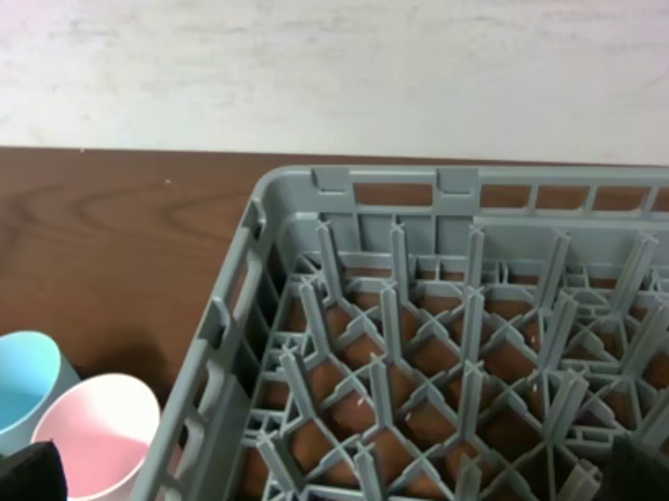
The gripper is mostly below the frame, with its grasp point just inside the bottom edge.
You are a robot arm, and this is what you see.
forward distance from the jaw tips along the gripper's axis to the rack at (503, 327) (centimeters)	27
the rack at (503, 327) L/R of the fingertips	right
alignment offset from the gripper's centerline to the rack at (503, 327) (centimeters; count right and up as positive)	12, -11
